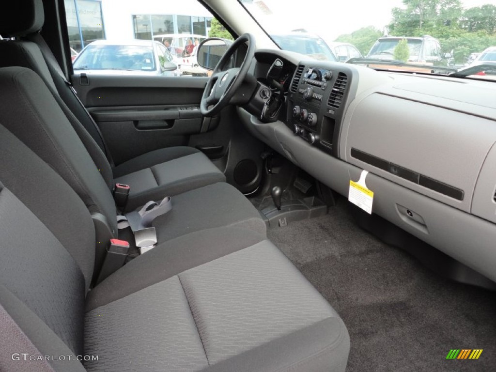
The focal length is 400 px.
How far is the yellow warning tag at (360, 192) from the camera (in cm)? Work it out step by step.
Edge pixels: (365, 170), (361, 209)
True span ≈ 15.3 cm
Span in the image = √((365 - 361)² + (209 - 170)²) = 39 px
Depth = focal length · true span / span in the image = 400 · 15.3 / 39 = 156.9 cm
